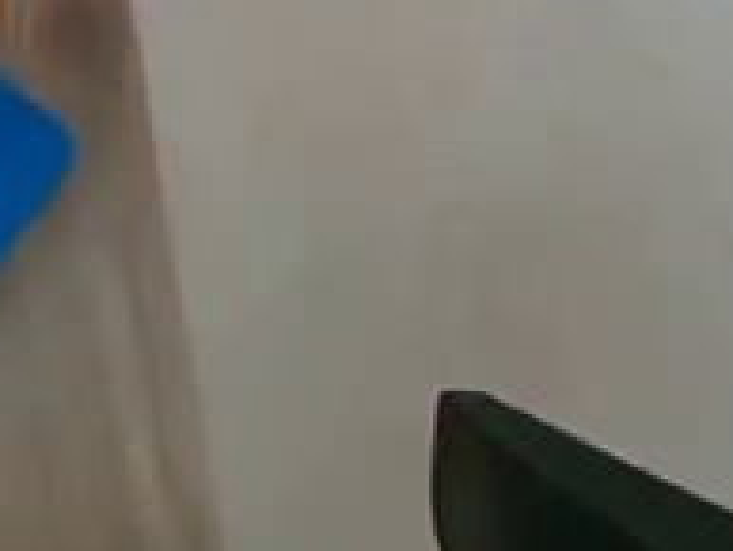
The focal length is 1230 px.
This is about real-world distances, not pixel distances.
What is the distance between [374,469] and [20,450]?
0.045 metres

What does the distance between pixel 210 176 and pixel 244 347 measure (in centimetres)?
2.3

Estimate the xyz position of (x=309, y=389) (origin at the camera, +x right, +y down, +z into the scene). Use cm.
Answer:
(-0.8, 1.5, 16.2)

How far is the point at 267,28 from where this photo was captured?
0.540ft

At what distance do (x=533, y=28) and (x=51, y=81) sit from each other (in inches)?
2.57

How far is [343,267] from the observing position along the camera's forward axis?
0.539ft

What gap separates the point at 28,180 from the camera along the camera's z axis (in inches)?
5.38

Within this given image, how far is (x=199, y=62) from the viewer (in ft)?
0.531

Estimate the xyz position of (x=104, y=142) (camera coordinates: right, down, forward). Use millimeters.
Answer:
(-34, -17, 157)

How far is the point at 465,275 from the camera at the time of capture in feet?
0.553

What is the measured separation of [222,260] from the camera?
16.0 centimetres

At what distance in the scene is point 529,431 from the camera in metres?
0.103

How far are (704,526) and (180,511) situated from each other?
0.276ft

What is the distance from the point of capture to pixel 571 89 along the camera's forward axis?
0.573 ft

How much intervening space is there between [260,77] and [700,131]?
2.35 inches

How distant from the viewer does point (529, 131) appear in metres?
0.173

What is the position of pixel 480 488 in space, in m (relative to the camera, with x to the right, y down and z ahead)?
(0.008, 0.016, 0.101)

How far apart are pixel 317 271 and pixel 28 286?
38mm
